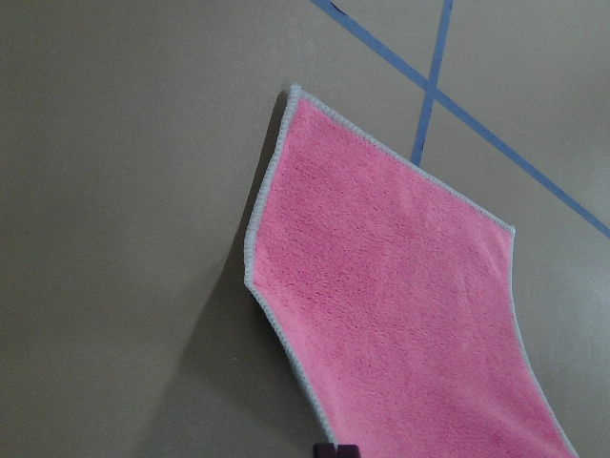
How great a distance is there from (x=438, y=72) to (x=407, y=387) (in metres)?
0.24

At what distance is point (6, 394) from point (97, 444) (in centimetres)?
4.5

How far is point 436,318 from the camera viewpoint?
316 millimetres

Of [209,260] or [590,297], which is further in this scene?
[590,297]

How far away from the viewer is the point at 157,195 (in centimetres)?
22.2

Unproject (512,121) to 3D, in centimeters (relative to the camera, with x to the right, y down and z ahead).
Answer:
(18.9, -10.0, 40.4)

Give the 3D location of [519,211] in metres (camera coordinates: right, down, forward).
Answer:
(0.193, -0.018, 0.398)

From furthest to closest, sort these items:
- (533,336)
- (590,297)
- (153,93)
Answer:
(590,297)
(533,336)
(153,93)

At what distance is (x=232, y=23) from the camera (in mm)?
252

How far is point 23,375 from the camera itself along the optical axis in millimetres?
185

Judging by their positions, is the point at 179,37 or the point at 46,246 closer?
the point at 46,246

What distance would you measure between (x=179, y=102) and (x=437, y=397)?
9.87 inches

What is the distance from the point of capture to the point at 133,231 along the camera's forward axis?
0.702ft

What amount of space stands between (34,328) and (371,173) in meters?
0.21

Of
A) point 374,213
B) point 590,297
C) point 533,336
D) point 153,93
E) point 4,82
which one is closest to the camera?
point 4,82

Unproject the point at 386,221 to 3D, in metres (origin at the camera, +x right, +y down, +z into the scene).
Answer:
(0.055, -0.006, 0.299)

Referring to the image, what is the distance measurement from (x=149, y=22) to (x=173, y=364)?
17.3 cm

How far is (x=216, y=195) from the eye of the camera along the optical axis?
238 mm

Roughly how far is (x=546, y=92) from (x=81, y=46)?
422mm

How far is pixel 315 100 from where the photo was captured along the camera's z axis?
27.5cm

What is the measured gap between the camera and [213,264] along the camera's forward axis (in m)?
0.23

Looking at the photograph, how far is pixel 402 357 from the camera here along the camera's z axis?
0.29 m

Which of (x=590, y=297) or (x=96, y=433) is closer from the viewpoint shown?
(x=96, y=433)
